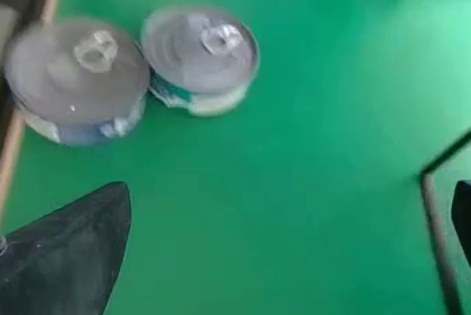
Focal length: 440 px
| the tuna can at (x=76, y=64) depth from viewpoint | 0.290 metres |
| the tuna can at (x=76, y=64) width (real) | 0.084 metres |
